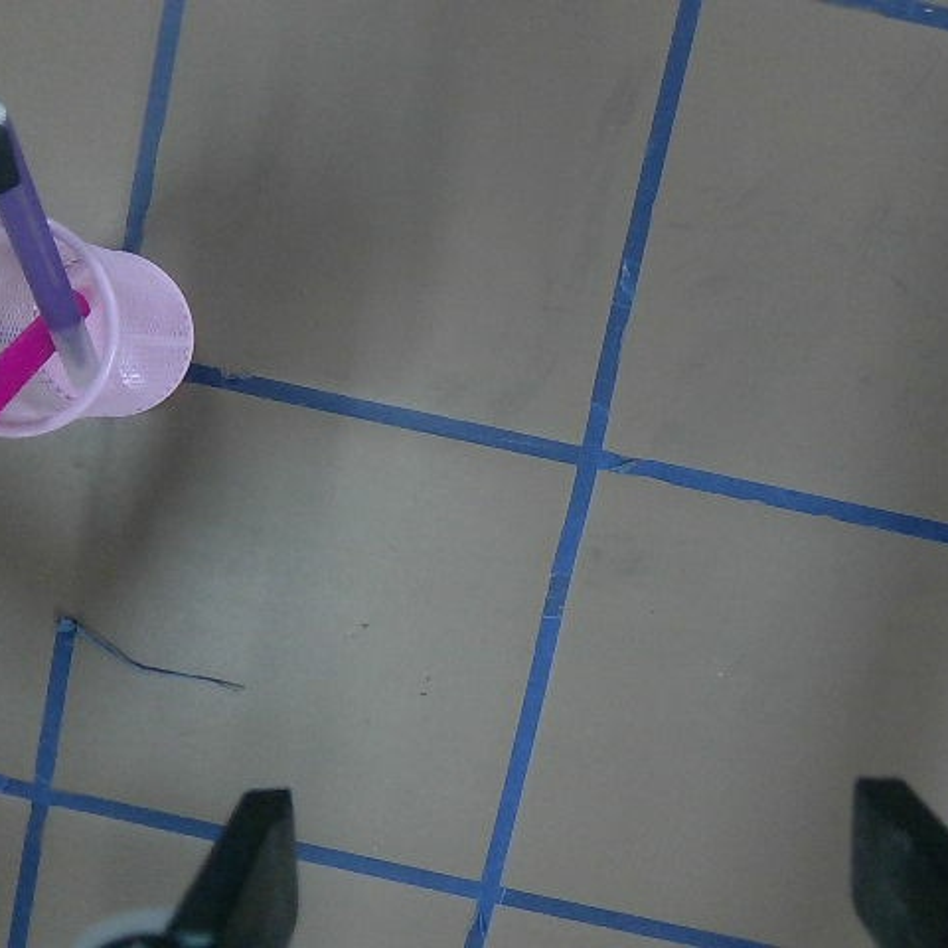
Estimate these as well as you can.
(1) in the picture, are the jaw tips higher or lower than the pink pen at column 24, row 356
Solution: lower
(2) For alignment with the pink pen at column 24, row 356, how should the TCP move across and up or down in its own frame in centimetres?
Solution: left by 20.1 centimetres and up by 8.1 centimetres
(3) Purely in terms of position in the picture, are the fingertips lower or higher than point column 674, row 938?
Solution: higher
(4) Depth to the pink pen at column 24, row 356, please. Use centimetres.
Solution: 36.4 centimetres
